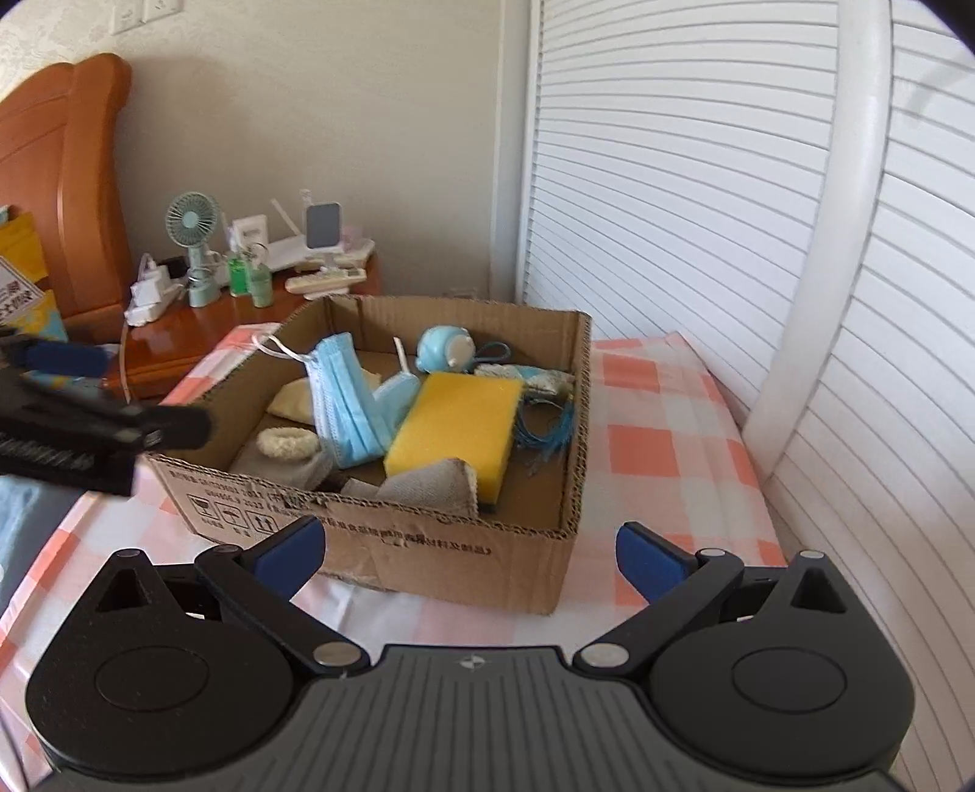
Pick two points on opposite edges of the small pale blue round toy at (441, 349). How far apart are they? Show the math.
Physical size ≈ 4.9 cm
Edges: (416, 349), (475, 349)
Size in the image = 475 - 416 = 59 px
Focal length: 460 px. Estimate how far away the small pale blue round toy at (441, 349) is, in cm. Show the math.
Depth = focal length × physical size / size in the image = 460 × 4.9 / 59 = 38.2 cm
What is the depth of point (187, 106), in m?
0.615
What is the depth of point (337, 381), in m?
0.276
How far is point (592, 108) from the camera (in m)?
0.567
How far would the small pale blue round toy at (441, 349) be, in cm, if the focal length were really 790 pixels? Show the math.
Depth = focal length × physical size / size in the image = 790 × 4.9 / 59 = 65.6 cm
